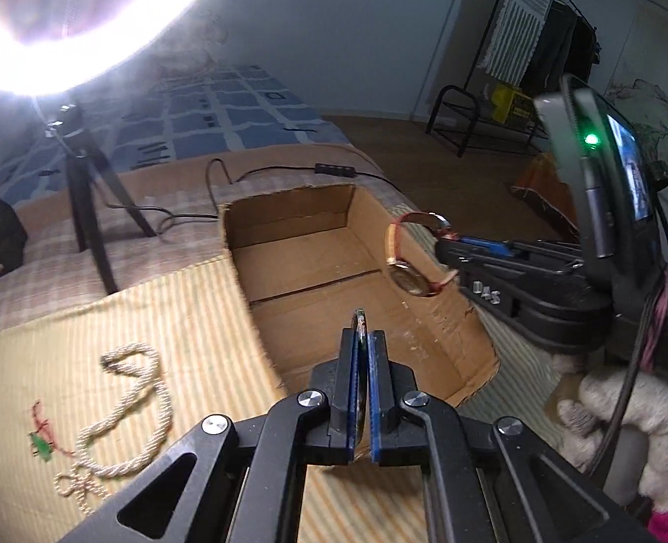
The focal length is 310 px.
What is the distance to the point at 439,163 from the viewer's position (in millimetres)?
1474

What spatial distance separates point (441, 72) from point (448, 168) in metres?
0.879

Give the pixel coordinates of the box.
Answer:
(309, 256)

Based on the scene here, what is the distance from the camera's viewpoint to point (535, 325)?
0.093 m

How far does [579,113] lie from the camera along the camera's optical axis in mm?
72

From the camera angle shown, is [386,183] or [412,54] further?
[412,54]

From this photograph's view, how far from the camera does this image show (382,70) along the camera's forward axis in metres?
1.566

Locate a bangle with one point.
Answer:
(360, 325)

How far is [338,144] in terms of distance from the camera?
60.8 cm

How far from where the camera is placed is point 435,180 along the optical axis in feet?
4.338

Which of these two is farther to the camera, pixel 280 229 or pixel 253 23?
pixel 253 23

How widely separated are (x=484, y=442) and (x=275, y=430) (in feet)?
0.169

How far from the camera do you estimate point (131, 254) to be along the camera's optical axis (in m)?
0.305

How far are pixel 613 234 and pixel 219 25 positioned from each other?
3.664 ft

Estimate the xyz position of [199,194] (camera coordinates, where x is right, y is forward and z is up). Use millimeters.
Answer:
(-195, 398, 108)

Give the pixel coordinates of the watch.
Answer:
[416,256]

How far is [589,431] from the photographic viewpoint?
0.097m

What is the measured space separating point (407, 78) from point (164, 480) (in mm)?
2134

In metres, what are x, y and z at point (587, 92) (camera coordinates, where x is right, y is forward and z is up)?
(0.087, 0.064, 0.063)

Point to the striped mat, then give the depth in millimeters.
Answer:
(111, 335), 232 millimeters

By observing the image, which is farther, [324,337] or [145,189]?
[145,189]
